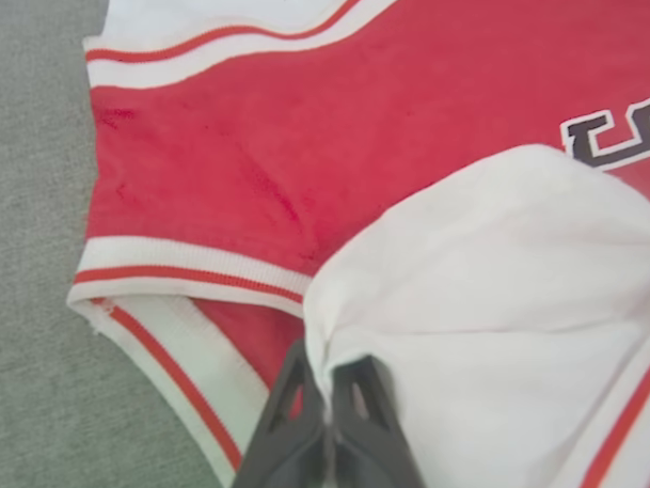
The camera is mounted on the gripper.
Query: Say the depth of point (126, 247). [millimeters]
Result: ~152 millimeters
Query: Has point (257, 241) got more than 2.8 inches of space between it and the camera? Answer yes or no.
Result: yes
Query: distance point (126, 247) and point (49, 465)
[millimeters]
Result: ~63 millimeters
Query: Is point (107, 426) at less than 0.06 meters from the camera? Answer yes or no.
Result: no
